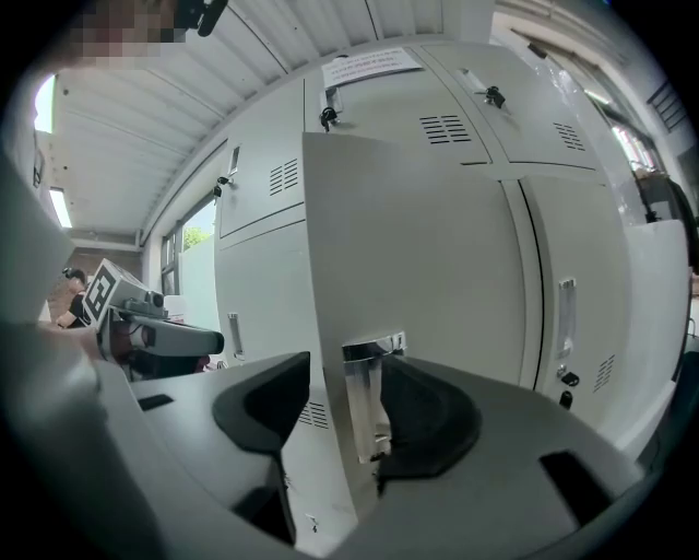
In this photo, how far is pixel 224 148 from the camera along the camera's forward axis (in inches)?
42.25

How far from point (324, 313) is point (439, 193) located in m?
0.237

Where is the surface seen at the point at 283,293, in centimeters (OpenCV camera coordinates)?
(-11.1, 3.0, 27.0)

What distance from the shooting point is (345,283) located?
23.4cm

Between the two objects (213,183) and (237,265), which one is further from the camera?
(213,183)

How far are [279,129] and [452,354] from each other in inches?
21.36

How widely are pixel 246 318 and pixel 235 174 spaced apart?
1.170 ft

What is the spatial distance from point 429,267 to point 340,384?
8.67 inches

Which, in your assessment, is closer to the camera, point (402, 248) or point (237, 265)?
point (402, 248)

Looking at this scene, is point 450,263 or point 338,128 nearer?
point 450,263

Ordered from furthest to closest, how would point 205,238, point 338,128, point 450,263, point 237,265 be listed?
1. point 205,238
2. point 237,265
3. point 338,128
4. point 450,263

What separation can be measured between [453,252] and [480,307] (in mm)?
79

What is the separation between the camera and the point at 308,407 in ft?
0.830

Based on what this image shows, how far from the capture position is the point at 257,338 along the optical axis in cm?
29.3

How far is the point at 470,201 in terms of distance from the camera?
0.179 metres

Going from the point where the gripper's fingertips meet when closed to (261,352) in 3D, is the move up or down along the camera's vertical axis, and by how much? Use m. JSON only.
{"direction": "down", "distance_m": 0.099}

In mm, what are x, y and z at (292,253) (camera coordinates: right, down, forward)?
(-93, -38, 265)

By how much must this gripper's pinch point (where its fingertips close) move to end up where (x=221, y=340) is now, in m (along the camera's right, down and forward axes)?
(-0.130, 0.017, 0.040)

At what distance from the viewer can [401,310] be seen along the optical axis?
20.8 centimetres

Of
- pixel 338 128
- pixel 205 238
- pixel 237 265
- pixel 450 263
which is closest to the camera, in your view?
pixel 450 263

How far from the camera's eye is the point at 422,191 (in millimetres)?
200

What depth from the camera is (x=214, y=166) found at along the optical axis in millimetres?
1226

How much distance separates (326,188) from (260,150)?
238 millimetres

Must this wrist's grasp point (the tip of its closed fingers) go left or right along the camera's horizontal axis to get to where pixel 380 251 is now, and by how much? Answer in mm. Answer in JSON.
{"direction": "right", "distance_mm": 51}

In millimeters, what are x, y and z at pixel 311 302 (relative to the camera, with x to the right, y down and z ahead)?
(-57, 41, 252)

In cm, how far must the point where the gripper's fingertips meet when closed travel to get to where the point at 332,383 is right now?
18.0

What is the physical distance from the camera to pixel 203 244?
1448 millimetres
